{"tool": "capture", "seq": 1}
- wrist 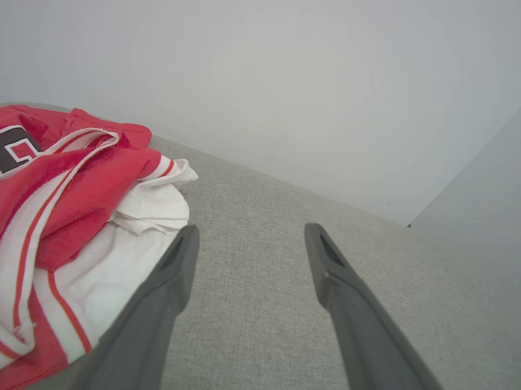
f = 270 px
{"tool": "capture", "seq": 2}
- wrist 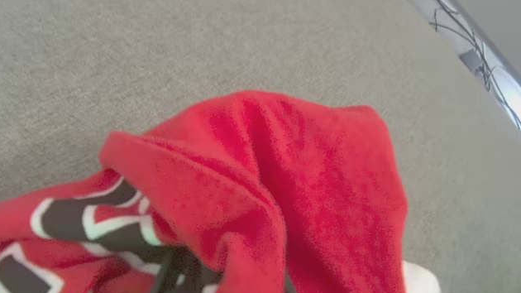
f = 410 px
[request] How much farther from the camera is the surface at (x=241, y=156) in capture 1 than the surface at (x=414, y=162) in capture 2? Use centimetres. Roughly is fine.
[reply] 25 centimetres
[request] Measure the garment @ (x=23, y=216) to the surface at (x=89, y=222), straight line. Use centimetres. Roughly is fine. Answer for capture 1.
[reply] 4 centimetres
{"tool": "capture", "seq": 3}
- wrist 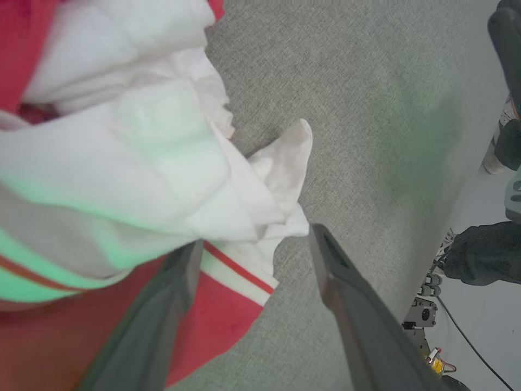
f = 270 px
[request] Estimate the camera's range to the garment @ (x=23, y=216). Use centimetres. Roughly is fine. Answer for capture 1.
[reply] 16 centimetres
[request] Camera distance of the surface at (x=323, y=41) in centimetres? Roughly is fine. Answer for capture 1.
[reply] 47 centimetres
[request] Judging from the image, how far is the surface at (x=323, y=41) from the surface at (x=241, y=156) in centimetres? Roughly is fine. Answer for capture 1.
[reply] 28 centimetres
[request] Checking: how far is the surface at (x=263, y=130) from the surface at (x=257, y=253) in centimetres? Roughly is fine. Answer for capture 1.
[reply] 36 centimetres
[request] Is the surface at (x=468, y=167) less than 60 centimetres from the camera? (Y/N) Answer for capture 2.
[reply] Y
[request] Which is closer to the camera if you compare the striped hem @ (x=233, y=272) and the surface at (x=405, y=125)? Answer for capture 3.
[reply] the striped hem @ (x=233, y=272)
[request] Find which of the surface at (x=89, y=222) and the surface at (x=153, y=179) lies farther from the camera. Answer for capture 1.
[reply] the surface at (x=153, y=179)
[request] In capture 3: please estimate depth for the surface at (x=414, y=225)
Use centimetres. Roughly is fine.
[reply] 22 centimetres
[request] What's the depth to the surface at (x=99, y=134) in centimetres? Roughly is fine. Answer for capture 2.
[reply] 21 centimetres
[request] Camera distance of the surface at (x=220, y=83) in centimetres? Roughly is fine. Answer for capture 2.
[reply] 27 centimetres
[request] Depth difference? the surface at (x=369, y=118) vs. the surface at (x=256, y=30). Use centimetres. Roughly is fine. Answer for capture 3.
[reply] 4 centimetres
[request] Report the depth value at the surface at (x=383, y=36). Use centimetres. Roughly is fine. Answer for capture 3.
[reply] 19 centimetres
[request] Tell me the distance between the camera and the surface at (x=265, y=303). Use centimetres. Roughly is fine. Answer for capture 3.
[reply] 16 centimetres
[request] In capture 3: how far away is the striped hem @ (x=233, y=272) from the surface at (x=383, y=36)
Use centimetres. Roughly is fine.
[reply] 20 centimetres
